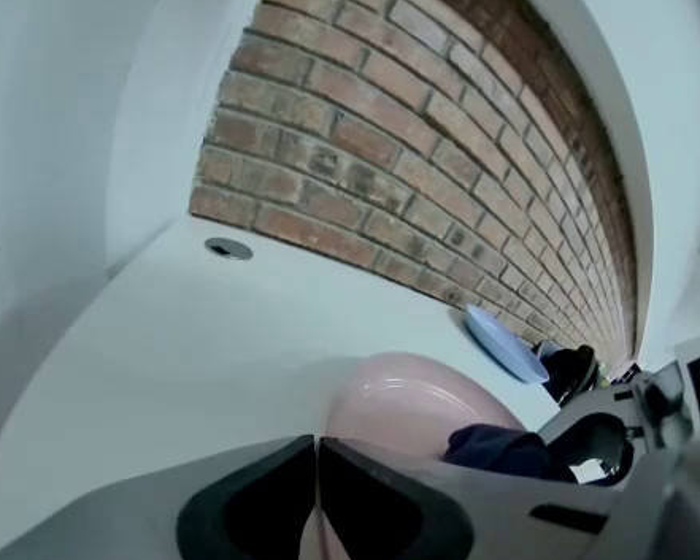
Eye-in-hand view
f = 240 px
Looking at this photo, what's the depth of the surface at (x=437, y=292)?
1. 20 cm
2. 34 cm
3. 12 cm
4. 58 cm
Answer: 4
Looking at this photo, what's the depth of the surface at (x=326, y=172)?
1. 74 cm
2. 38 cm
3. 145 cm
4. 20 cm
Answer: 2
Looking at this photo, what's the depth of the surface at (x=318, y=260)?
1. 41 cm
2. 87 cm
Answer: 1
